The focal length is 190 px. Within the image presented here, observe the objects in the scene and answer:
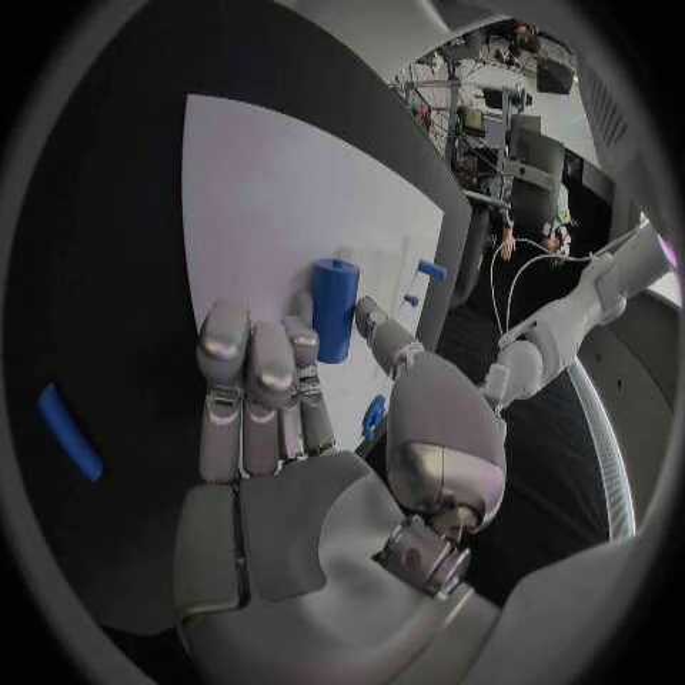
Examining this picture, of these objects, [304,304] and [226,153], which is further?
[304,304]

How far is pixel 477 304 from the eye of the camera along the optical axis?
7.702ft

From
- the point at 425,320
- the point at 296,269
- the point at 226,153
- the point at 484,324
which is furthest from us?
the point at 484,324

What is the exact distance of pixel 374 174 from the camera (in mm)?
144

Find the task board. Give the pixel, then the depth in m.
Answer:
(271, 200), 0.095 m

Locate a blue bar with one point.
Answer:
(69, 431)

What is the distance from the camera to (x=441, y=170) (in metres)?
0.239

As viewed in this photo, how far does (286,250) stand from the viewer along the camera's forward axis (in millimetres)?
115

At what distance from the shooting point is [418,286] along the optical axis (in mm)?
300

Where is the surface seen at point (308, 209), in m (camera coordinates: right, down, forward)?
(-0.019, -0.070, 0.115)

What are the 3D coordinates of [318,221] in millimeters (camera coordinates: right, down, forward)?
(-13, -67, 125)

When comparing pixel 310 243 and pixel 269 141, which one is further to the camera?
pixel 310 243

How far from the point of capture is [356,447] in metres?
0.374

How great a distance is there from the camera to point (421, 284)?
0.315m

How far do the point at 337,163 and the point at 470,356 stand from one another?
187.8 centimetres

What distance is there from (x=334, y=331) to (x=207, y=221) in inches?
3.96

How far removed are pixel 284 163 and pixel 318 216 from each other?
3.9cm

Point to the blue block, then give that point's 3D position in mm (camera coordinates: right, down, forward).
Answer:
(336, 307), at (-1, -19, 135)

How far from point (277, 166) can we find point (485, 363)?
1.993 meters

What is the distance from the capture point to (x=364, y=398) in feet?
1.002
